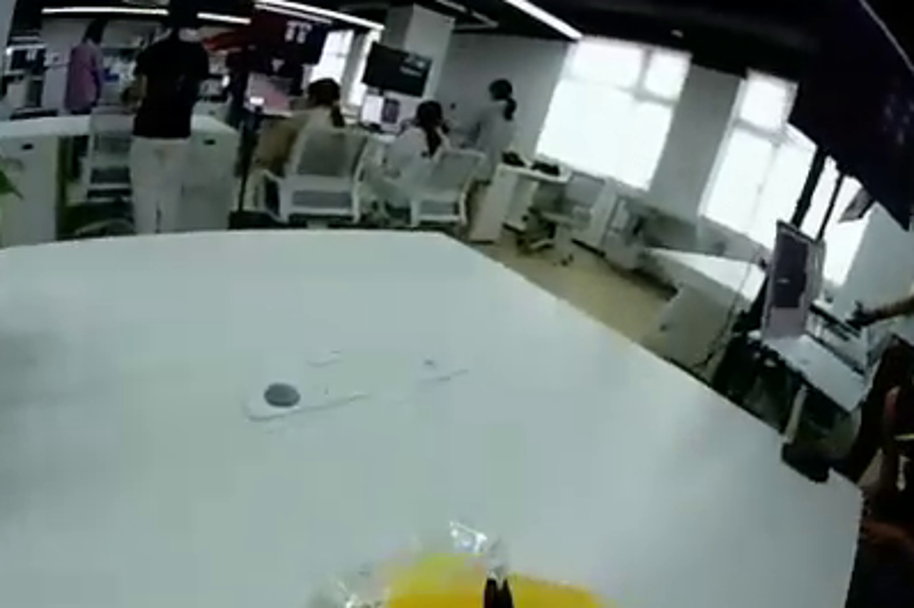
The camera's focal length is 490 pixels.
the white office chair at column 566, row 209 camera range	482.8 cm
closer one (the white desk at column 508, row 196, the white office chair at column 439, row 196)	the white office chair
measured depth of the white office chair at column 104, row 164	196.5 cm
